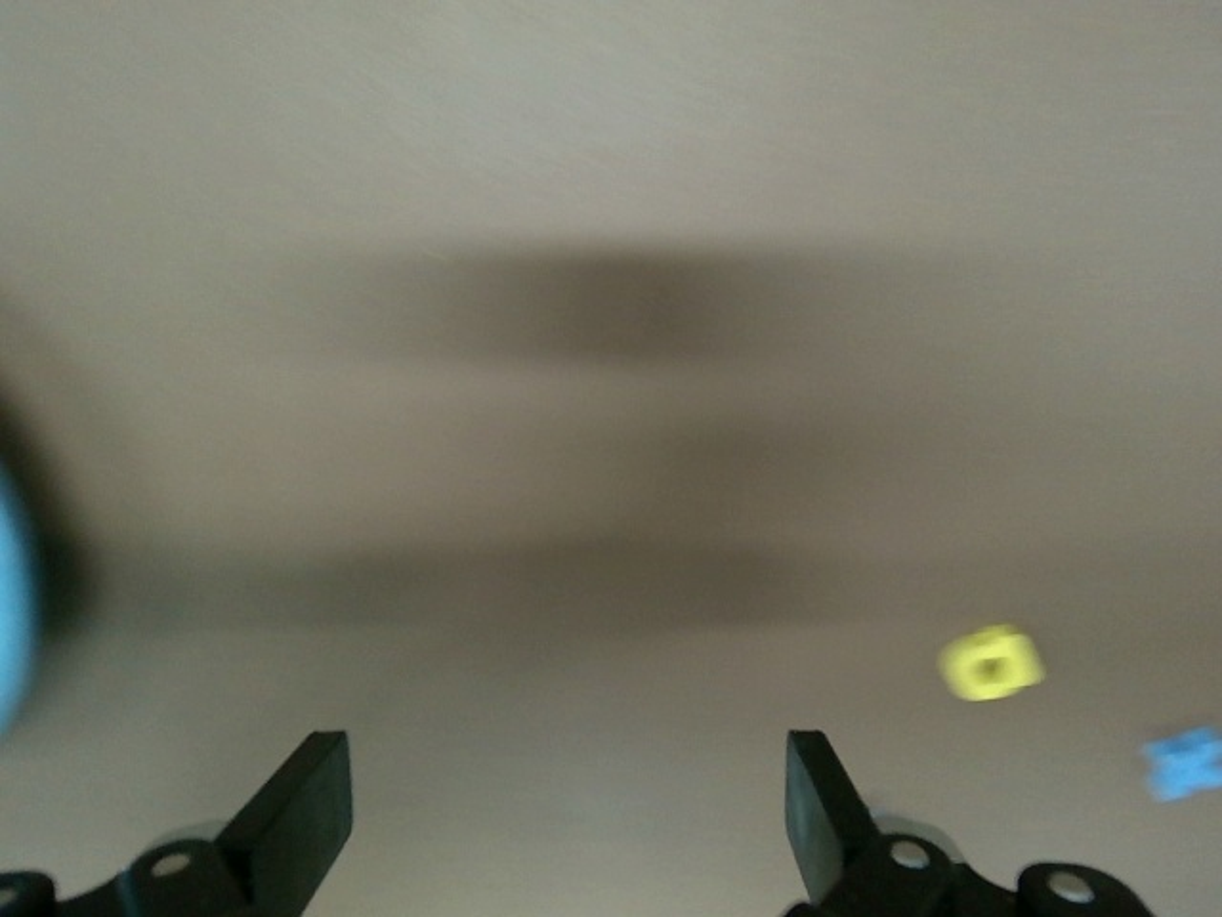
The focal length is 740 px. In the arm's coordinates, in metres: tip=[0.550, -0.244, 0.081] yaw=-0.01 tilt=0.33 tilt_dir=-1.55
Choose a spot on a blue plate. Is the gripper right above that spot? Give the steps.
Blue plate: pixel (20, 602)
Where the gripper would land: (581, 548)
Offset right in the picture ≈ -0.163 m
Offset up in the picture ≈ 0.004 m
Picture right, in the arm's axes = (cos(yaw), sin(yaw)) = (cos(-0.01), sin(-0.01)) = (1.000, -0.010)
Picture up, in the arm's axes = (-sin(yaw), cos(yaw)) = (0.010, 1.000)
Move = offset right · picture right + offset up · picture up = -0.163 · (1.000, -0.010) + 0.004 · (0.010, 1.000) = (-0.163, 0.006) m
New position = tip + move = (0.550, -0.244) + (-0.163, 0.006) = (0.387, -0.238) m
Length of the move = √((-0.163)² + 0.006²) = 0.163 m
Lined up (within 0.02 m)? 0.163 ≥ 0.02, so no
